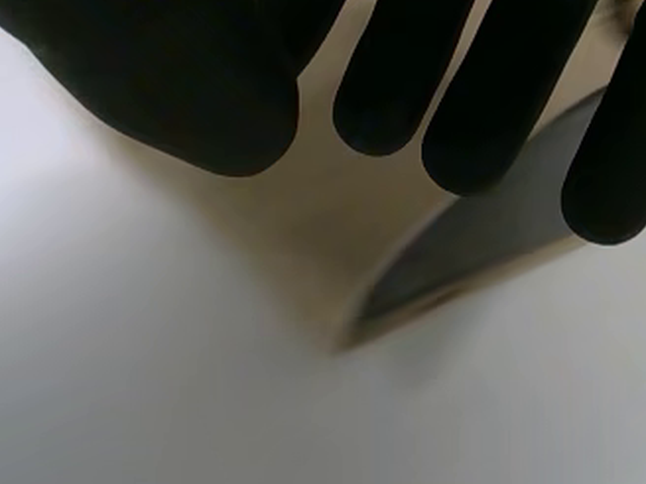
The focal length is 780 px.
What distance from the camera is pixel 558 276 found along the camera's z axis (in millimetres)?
223

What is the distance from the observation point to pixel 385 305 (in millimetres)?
212

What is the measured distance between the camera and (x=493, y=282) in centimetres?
21.9

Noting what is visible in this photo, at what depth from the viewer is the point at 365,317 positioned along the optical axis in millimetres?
210

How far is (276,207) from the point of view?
0.687ft

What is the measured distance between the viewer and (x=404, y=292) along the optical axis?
0.21 metres

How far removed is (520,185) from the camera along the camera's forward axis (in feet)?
0.74

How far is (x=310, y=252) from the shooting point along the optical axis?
0.21 metres
